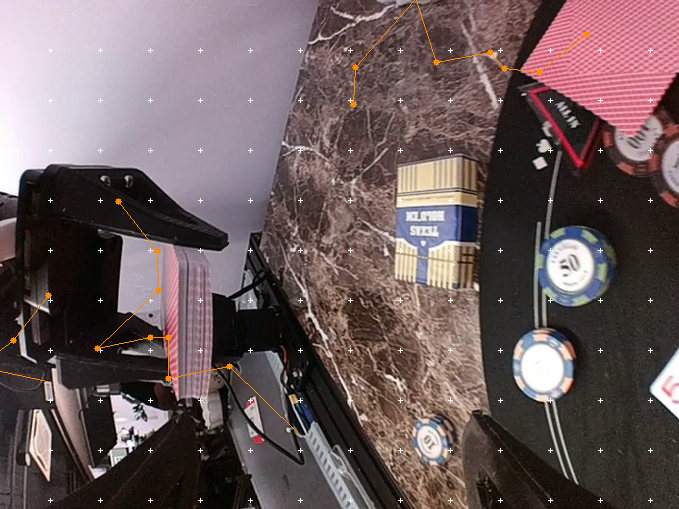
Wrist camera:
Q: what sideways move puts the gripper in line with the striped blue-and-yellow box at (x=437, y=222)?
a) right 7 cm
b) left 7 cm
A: a
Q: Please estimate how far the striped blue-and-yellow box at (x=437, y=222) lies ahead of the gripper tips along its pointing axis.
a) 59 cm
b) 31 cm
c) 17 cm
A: c
